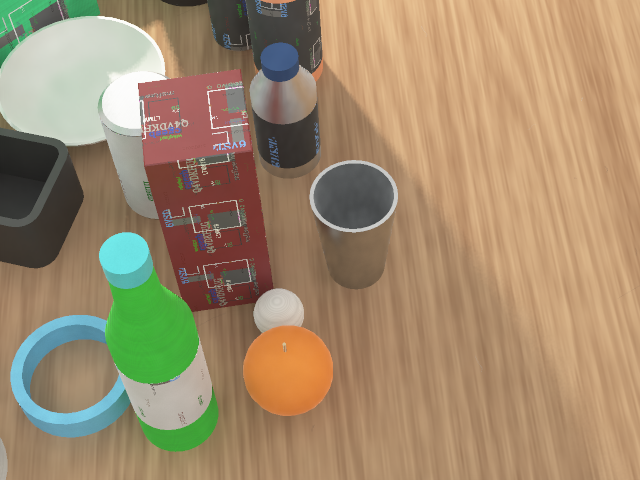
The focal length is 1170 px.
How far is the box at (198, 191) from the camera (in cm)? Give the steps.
Actual span ≈ 7.3 cm
Edge pixels: (153, 199), (257, 183)
Span in the image = √((257 - 153)² + (199 - 183)²) = 105 px
Distance from the camera = focal length × actual span / span in the image = 1170 × 7.3 / 105 = 81.3 cm
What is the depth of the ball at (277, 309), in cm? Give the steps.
Actual span ≈ 3.8 cm
Edge pixels: (254, 313), (302, 305)
Span in the image = √((302 - 254)² + (313 - 305)²) = 49 px
Distance from the camera = focal length × actual span / span in the image = 1170 × 3.8 / 49 = 90.7 cm
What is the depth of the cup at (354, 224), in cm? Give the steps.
Actual span ≈ 5.7 cm
Edge pixels: (316, 224), (392, 224)
Span in the image = 392 - 316 = 76 px
Distance from the camera = focal length × actual span / span in the image = 1170 × 5.7 / 76 = 87.8 cm
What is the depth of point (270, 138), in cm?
97.5
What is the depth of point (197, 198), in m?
0.821
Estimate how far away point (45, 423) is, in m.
0.878
